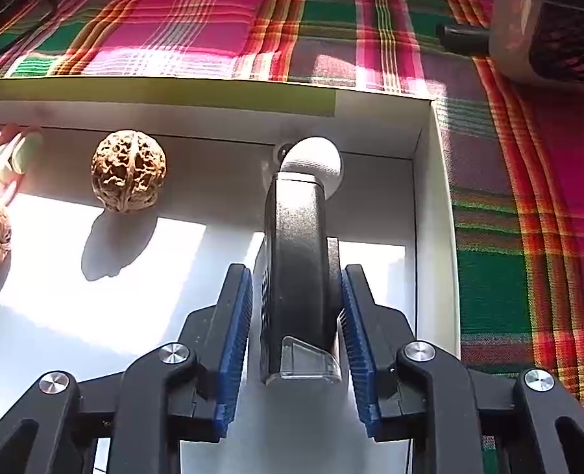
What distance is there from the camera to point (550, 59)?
0.558 ft

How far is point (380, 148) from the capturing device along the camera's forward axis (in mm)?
163

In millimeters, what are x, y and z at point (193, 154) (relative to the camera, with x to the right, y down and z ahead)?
(-44, -35, 169)

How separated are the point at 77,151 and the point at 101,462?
140mm

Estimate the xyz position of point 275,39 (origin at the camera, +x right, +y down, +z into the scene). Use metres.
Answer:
(-0.010, -0.119, 0.220)

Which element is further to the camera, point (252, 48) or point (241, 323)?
point (252, 48)

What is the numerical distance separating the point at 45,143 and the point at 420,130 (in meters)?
0.18

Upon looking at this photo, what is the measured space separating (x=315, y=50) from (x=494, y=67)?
11.5 cm

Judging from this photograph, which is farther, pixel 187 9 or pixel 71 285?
pixel 187 9

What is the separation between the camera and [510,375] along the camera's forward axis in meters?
0.12

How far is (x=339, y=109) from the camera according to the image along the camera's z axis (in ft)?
0.49

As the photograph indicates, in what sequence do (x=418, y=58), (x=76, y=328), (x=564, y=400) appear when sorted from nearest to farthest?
1. (x=564, y=400)
2. (x=76, y=328)
3. (x=418, y=58)

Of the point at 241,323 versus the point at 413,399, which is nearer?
the point at 413,399

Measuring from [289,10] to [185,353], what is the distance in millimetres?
241

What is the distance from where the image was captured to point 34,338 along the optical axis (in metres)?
0.13

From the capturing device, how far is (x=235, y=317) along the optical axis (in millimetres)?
97

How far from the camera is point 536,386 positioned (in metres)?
0.07

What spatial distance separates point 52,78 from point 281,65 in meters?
0.12

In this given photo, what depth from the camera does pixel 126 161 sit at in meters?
0.14

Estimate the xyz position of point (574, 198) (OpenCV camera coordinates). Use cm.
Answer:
(13.8, -1.3, 15.9)

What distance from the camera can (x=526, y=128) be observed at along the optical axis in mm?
183

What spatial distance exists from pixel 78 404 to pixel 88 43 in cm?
25.0

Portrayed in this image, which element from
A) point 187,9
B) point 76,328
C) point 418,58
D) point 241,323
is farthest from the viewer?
point 187,9
